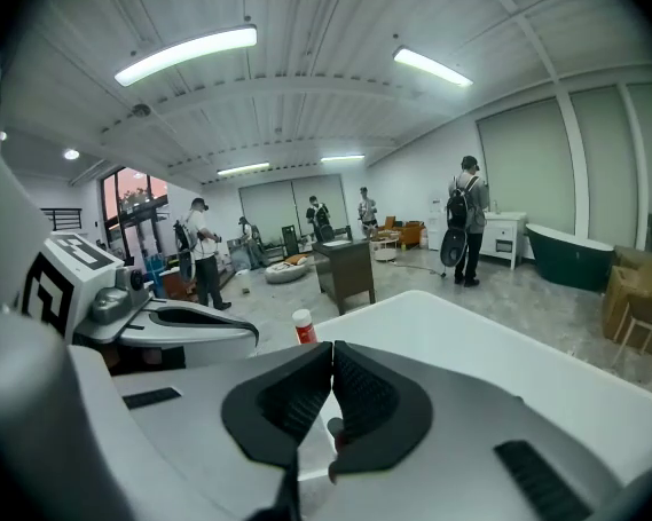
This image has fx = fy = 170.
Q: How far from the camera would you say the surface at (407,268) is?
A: 2815 mm
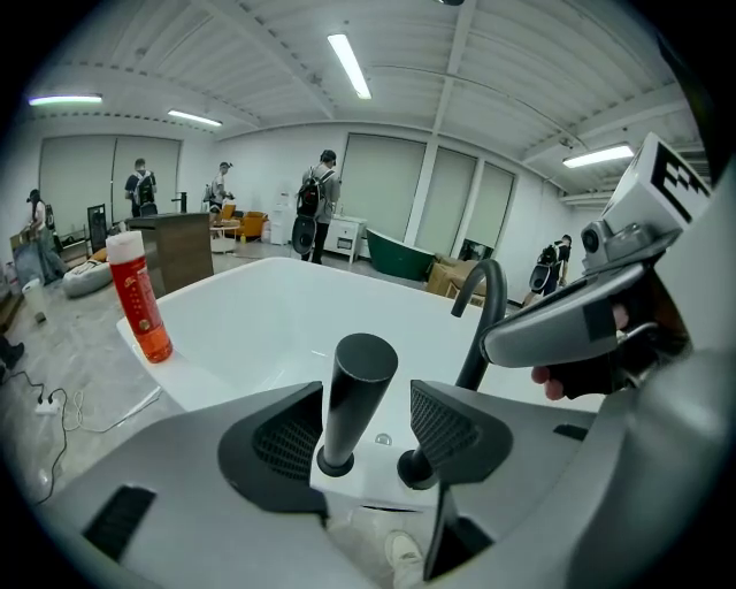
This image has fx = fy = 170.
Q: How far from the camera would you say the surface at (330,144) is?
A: 2725 mm
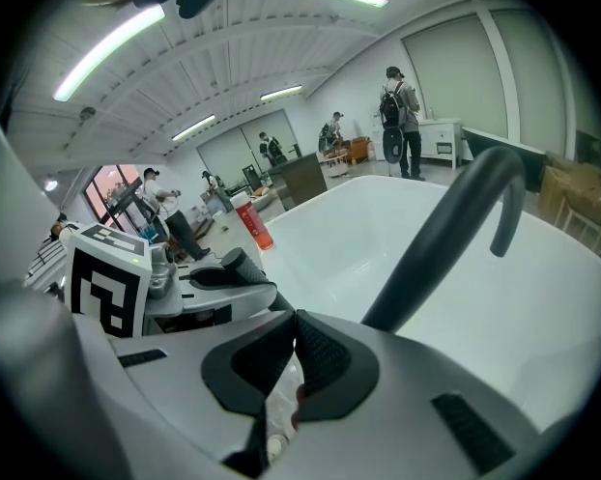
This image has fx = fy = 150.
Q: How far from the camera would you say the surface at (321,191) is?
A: 1700 mm
